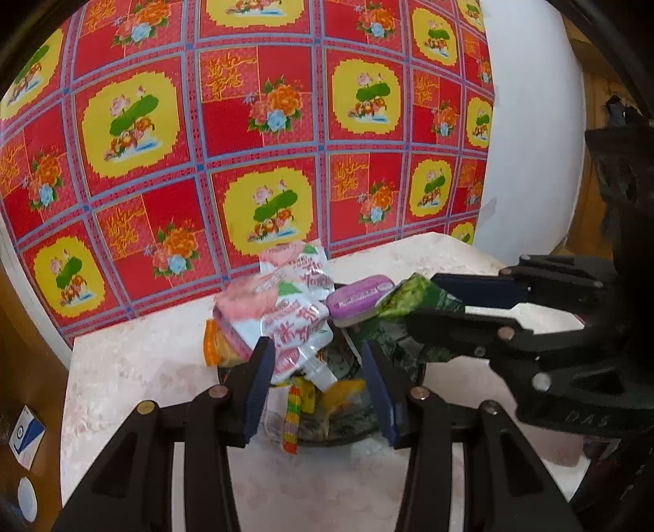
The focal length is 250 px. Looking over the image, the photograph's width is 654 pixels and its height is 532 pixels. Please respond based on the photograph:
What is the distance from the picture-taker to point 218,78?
186 mm

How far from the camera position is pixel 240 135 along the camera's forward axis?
0.234 meters

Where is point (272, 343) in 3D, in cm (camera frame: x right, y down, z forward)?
(-2.1, 3.1, 11.7)

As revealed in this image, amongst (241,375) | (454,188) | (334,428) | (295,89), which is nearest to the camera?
(241,375)

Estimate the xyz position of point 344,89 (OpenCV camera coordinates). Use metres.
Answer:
(0.035, -0.238, 0.247)

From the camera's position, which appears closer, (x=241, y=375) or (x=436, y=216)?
(x=241, y=375)

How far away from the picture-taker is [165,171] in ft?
0.708

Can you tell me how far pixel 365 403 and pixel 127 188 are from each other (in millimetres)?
309

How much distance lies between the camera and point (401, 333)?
12.0cm

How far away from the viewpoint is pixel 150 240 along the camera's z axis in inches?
9.65

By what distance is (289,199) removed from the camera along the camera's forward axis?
303 millimetres

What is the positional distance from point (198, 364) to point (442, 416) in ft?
0.702

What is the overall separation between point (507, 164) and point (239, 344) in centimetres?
74.0

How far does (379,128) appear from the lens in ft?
0.973

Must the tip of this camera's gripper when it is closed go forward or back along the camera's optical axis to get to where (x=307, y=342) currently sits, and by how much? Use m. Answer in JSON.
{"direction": "forward", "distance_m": 0.044}

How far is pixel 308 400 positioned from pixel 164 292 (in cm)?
23.9

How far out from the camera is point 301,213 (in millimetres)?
320

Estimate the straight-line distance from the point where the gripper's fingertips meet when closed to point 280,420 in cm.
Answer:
5.4

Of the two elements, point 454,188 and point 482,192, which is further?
point 482,192

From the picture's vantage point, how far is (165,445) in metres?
0.057

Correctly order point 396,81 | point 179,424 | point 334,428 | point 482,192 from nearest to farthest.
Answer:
1. point 179,424
2. point 334,428
3. point 396,81
4. point 482,192

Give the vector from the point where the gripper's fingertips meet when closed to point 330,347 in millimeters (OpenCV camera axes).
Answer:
(13, 26, 89)

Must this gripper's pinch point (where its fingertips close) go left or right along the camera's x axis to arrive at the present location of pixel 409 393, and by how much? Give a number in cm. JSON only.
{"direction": "right", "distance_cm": 3.2}

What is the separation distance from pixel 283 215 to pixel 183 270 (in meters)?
0.147

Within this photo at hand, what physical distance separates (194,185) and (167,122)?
0.267 ft

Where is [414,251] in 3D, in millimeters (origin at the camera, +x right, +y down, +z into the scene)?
(149, -43, 361)

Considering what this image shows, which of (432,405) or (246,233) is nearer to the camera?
(432,405)
